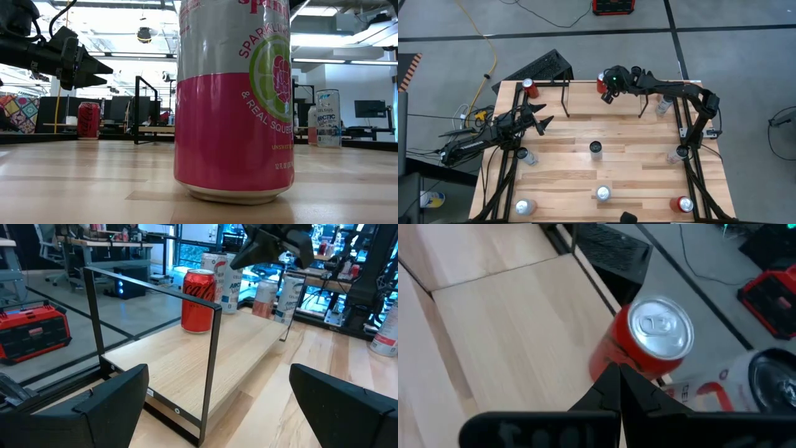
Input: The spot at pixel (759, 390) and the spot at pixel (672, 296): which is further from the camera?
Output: spot at pixel (672, 296)
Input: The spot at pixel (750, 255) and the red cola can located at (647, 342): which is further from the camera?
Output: spot at pixel (750, 255)
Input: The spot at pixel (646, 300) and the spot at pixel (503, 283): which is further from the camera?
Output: spot at pixel (503, 283)
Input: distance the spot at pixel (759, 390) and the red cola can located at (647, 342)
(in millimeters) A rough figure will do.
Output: 66
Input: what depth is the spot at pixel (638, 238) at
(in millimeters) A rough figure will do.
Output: 1780
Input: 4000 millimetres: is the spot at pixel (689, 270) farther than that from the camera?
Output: No.
